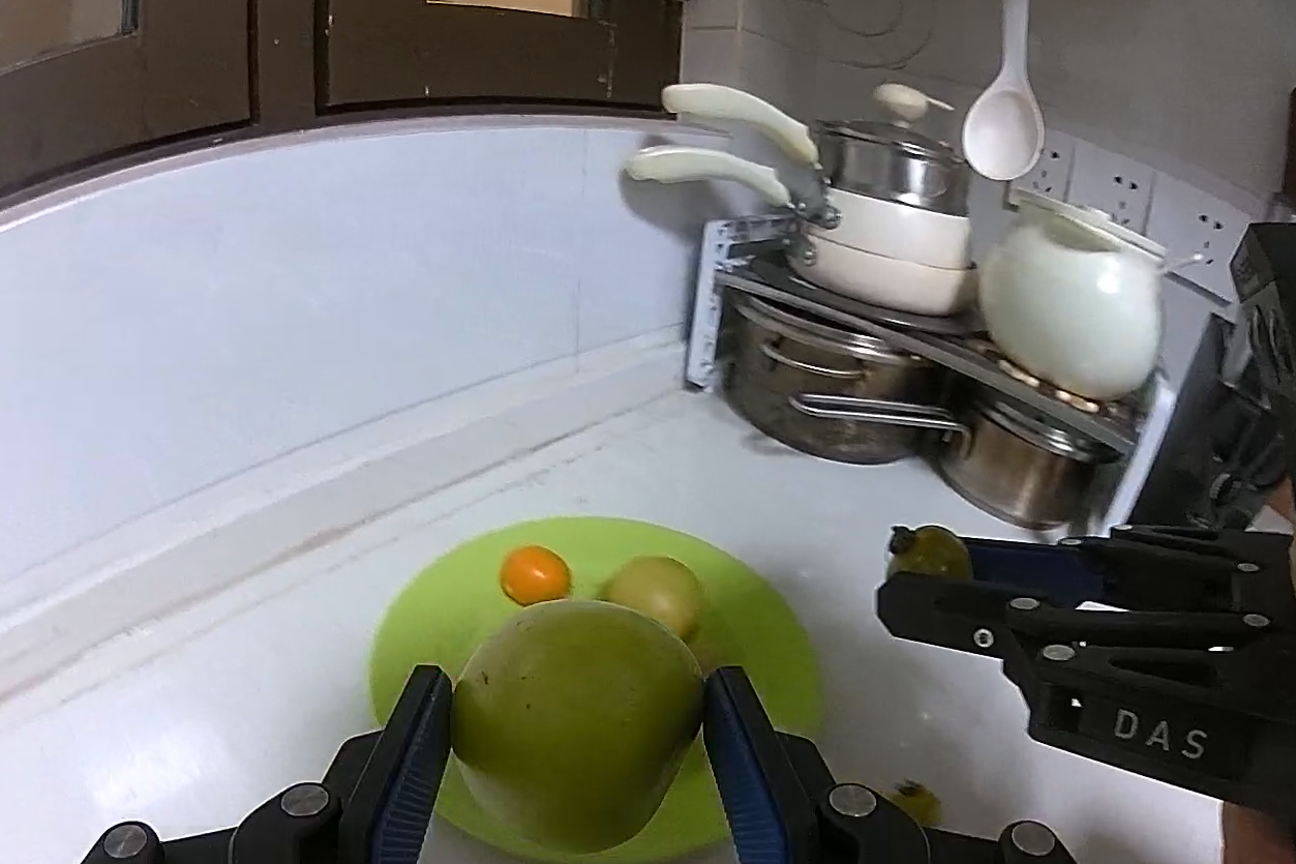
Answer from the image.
**For a two-finger grasp, how wide is the large green fruit at (575, 737)? I need it in cm. Leave out the unit.**
4.2

**camera to the large green fruit at (575, 737) distance pls
I need it in cm. Leave out the unit.**
9.7

